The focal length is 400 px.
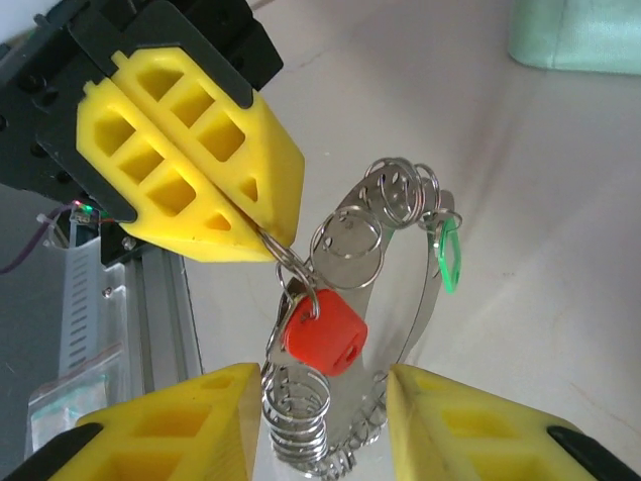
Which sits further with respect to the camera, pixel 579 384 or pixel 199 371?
pixel 199 371

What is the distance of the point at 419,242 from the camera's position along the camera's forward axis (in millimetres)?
299

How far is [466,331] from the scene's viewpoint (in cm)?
25.3

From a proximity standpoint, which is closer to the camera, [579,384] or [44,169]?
[44,169]

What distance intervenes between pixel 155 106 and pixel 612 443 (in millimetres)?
257

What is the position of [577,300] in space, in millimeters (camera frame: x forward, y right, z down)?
(243, 159, 37)

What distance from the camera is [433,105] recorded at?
0.372m

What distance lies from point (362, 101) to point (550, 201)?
20.7cm

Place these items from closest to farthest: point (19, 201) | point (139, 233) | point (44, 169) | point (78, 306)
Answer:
point (139, 233)
point (44, 169)
point (78, 306)
point (19, 201)

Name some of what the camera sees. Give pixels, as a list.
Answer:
- keyring (430, 301)
- red key (323, 331)
- green key (448, 256)

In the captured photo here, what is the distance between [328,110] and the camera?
0.415 m

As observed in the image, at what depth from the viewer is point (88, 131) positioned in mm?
106

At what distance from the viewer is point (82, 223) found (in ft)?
1.436

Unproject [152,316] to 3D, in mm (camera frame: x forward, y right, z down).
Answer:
(341, -145, 66)

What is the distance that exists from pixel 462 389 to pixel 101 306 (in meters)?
0.371

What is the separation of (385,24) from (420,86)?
0.431 feet

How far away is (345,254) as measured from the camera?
0.327 feet

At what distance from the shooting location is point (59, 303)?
1.265 ft
